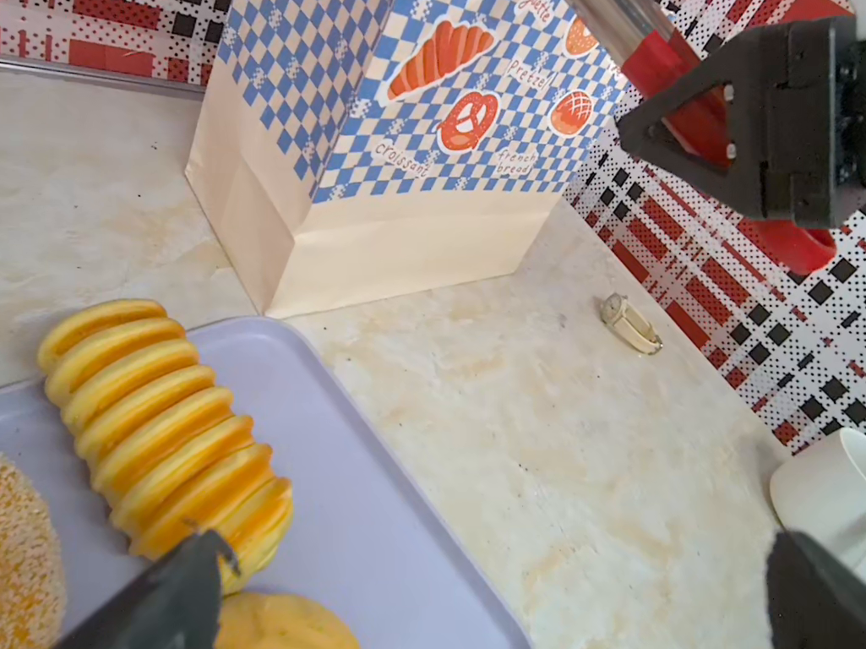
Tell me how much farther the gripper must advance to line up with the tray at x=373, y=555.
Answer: Roughly 14.3 cm.
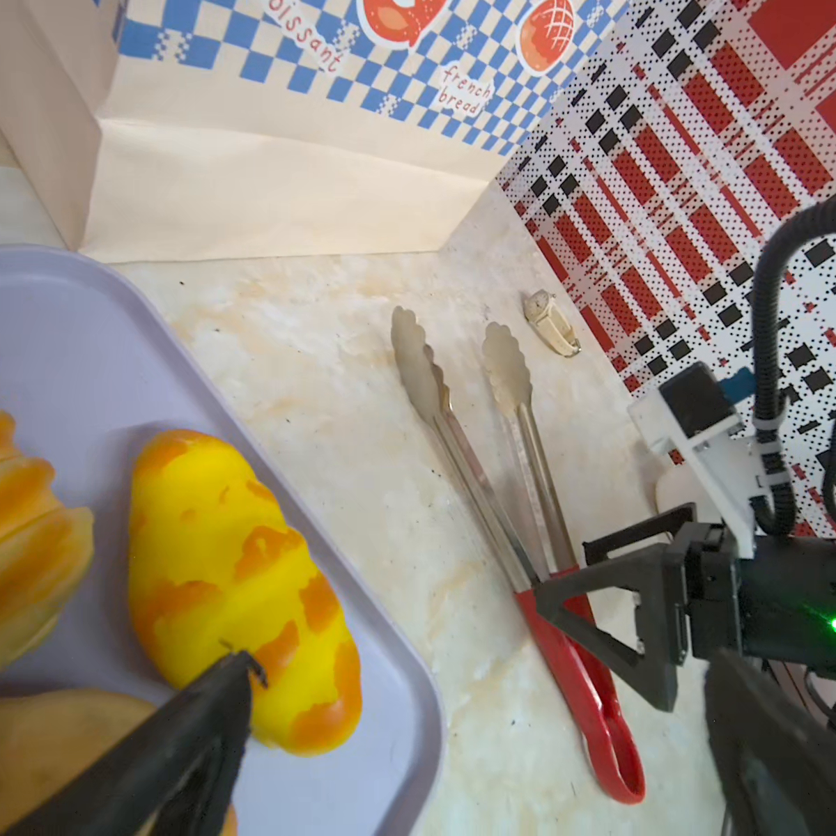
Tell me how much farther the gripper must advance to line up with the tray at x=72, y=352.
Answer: Roughly 12.4 cm.
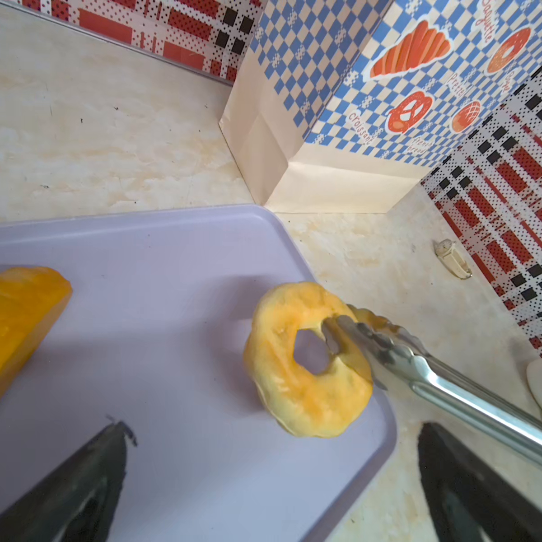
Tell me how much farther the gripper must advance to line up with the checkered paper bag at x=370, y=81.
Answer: Roughly 24.7 cm.
